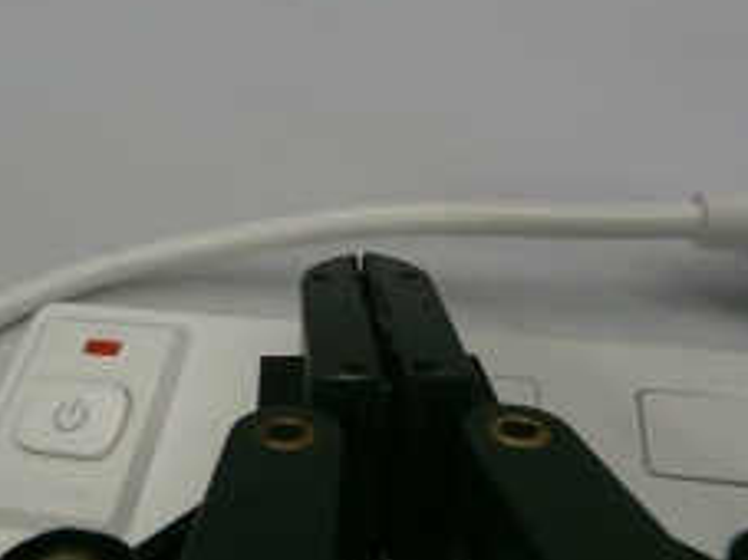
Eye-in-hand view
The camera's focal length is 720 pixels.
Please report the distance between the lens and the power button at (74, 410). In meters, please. around 0.117 m
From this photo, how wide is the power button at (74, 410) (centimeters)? around 1.2 cm
